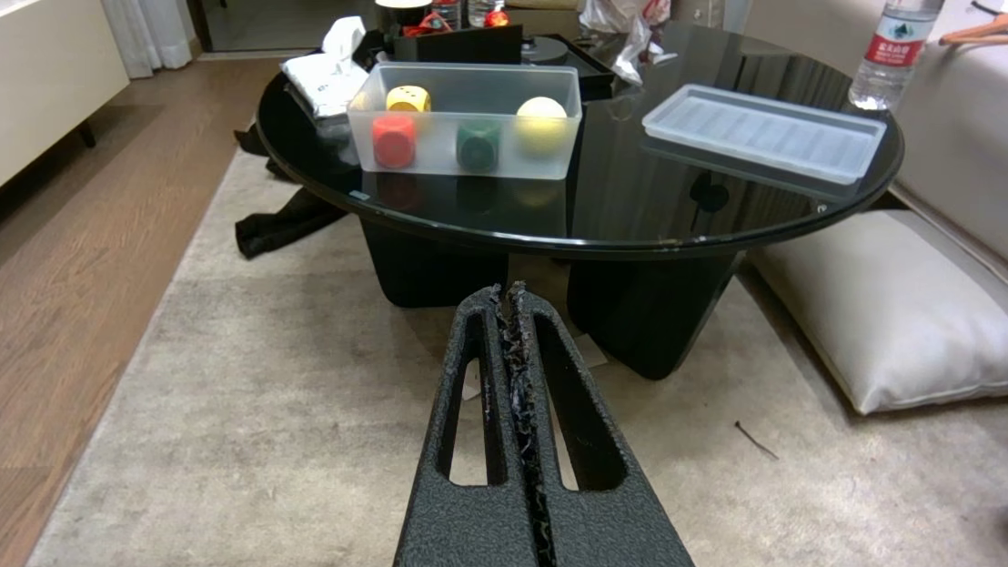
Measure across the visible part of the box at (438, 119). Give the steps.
True size ≈ 24.9 cm
Opposite edges: (349, 117), (579, 123)
Size in the image = √((579 - 349)² + (123 - 117)²) = 230 px
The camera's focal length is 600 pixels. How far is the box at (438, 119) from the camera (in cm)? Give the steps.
Distance = focal length · true size / size in the image = 600 · 24.9 / 230 = 65.0 cm
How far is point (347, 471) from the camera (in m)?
0.875
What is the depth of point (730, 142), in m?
0.731
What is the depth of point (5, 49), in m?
1.371
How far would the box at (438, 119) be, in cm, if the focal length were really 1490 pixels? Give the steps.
Distance = focal length · true size / size in the image = 1490 · 24.9 / 230 = 161.3 cm
